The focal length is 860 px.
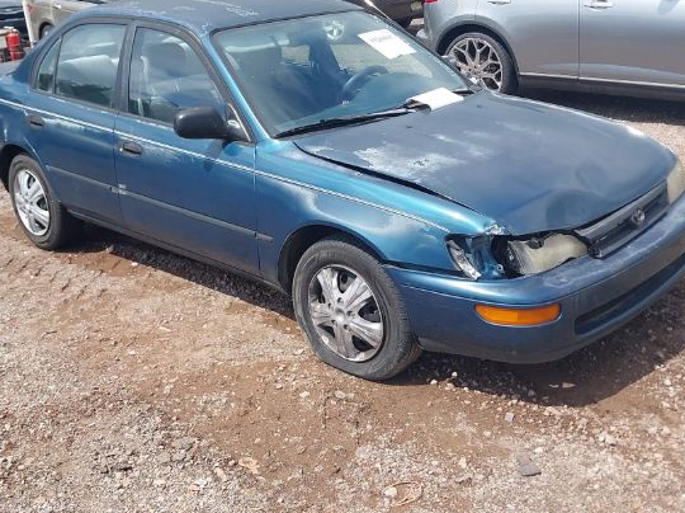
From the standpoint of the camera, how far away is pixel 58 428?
3.75 meters

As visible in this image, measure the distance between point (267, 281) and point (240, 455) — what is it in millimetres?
993

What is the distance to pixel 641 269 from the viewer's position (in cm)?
362

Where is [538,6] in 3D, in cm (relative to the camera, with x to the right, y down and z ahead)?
(179, -228, 775)

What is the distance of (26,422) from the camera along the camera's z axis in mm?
3813

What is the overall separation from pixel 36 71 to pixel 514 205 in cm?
343

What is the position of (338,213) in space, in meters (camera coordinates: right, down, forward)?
(-0.02, -0.18, 3.68)

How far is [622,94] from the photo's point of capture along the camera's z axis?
7482mm

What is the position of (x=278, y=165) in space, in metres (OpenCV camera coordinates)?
(-0.30, -0.42, 3.93)

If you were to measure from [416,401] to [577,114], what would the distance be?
185cm

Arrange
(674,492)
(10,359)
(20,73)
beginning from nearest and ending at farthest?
(674,492) < (10,359) < (20,73)

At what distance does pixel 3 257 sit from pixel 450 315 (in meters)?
3.61

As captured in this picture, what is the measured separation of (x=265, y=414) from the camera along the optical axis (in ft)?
12.2

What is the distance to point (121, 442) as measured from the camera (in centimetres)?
360

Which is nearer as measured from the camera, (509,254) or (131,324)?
(509,254)

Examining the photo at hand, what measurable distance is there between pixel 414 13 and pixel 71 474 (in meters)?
11.6

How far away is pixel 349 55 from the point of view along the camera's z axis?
462 cm

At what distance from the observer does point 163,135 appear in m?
4.46

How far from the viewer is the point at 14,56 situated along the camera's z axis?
1078 cm

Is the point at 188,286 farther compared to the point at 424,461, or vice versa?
the point at 188,286

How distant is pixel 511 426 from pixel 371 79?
2.00 m

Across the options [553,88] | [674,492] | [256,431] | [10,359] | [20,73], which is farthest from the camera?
[553,88]

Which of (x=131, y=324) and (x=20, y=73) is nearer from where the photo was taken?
(x=131, y=324)
